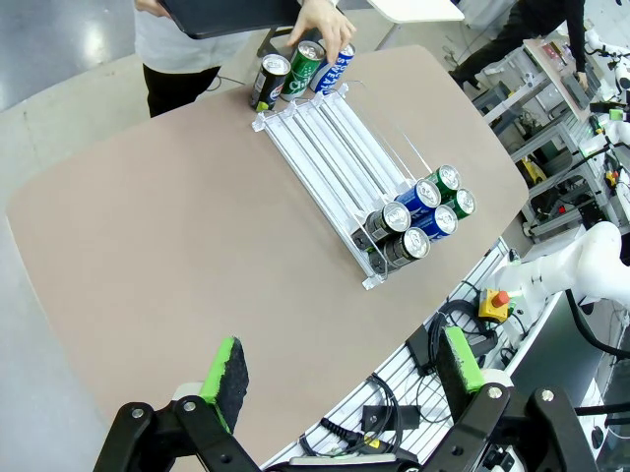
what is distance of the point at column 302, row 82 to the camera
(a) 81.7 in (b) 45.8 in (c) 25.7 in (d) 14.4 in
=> c
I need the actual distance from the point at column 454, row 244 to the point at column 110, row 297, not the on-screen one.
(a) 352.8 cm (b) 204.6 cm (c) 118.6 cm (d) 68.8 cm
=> d
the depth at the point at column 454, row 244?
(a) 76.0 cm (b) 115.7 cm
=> a
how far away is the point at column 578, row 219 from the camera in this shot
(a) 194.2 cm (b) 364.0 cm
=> a
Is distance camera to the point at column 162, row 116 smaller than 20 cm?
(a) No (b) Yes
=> a
